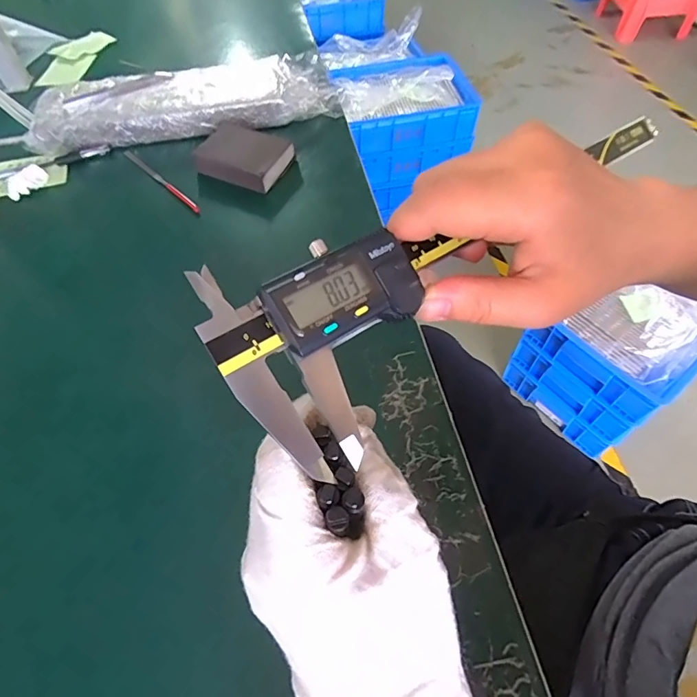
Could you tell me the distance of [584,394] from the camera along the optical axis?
95.3 cm

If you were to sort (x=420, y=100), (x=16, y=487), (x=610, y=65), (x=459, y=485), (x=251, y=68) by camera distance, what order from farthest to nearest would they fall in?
(x=610, y=65), (x=420, y=100), (x=16, y=487), (x=251, y=68), (x=459, y=485)

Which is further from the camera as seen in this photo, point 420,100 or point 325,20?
point 325,20

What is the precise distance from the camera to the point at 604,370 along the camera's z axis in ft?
2.828

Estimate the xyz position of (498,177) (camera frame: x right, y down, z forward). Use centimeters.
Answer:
(5.4, -6.2, 16.3)

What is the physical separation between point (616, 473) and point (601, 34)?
6.872ft

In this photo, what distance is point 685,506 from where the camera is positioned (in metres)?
0.406

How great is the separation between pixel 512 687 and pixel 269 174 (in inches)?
19.11

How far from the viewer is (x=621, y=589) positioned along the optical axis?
0.319m

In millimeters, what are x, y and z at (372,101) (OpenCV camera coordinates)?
(63, -654, 1197)

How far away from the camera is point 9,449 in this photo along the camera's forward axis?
675mm

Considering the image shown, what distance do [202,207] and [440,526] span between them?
39.7cm

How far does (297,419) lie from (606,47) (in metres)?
2.591

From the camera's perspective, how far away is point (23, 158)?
1.762 feet

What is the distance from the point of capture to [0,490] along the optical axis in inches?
25.66

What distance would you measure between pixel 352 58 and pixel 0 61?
108.5 centimetres

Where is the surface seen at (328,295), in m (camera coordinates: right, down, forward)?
(-0.007, -0.019, 0.164)

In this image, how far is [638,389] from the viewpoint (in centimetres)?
83.5

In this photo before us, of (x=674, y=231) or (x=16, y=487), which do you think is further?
(x=16, y=487)

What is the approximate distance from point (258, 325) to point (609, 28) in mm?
2702

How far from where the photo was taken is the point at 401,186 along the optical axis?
1260mm

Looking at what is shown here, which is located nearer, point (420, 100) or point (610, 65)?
point (420, 100)

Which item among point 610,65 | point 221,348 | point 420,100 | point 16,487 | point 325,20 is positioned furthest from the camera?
point 610,65
